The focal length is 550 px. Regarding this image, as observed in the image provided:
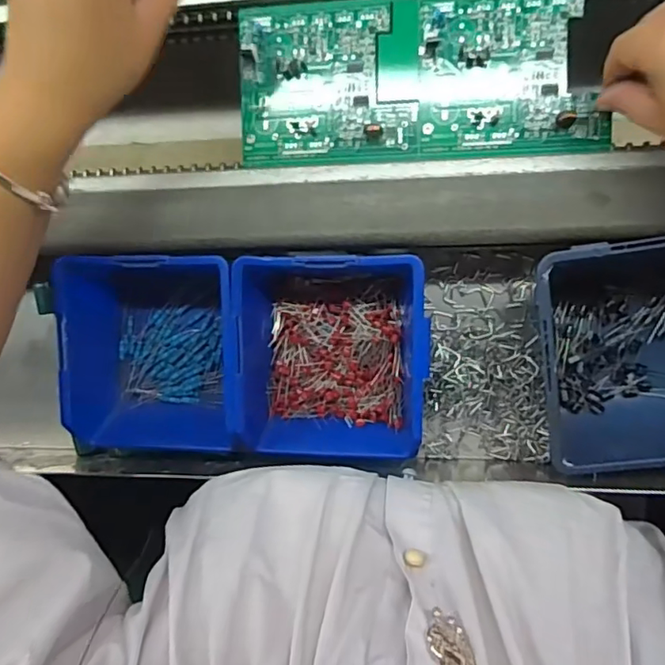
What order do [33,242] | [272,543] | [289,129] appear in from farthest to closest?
1. [289,129]
2. [33,242]
3. [272,543]

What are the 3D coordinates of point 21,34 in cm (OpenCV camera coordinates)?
(-14.1, -13.5, 25.1)

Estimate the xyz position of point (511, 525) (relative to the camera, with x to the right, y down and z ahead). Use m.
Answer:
(0.092, 0.099, 0.286)

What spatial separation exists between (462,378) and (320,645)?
0.687 feet

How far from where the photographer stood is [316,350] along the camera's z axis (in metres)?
0.395

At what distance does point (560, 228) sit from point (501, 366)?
10.7 centimetres

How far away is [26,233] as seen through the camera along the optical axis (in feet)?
1.014

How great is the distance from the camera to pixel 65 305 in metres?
0.369

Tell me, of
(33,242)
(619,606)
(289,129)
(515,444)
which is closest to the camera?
(619,606)

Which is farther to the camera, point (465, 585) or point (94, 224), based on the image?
point (94, 224)

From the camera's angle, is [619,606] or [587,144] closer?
[619,606]

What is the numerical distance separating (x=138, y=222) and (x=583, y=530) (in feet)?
1.033

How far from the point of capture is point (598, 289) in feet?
1.198

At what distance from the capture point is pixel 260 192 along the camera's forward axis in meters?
0.345

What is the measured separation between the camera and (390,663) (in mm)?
231

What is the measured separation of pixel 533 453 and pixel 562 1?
0.935 feet

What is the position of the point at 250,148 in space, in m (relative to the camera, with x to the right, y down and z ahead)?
(-0.052, -0.117, 0.351)

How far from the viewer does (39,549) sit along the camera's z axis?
0.252 m

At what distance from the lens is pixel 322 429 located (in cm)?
38.8

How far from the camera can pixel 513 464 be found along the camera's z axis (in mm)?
395

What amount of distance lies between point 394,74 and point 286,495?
0.846ft

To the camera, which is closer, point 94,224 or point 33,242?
point 33,242

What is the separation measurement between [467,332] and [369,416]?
0.091m
